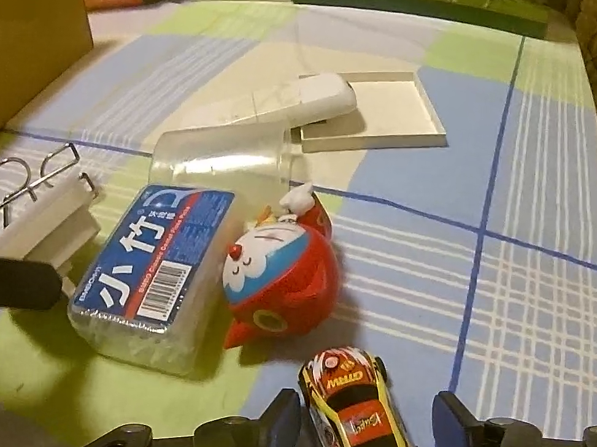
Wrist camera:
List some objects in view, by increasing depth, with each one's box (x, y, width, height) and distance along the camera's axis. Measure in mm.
red cat figurine: [223, 186, 117, 162], 157 mm
blue packaged soap bar: [69, 185, 174, 190], 162 mm
clear plastic cup: [149, 122, 144, 94], 235 mm
white plastic device: [177, 73, 180, 56], 255 mm
white shallow box: [301, 71, 146, 82], 295 mm

